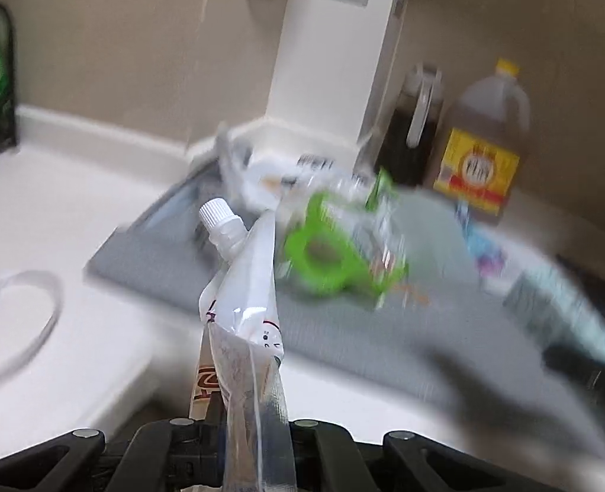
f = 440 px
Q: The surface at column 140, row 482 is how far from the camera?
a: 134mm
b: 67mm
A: b
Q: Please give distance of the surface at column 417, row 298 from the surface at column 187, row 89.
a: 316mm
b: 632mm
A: a
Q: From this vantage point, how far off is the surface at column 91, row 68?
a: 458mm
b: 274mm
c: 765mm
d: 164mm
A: a
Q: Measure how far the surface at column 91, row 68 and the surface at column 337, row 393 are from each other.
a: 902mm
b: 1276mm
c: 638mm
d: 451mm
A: d
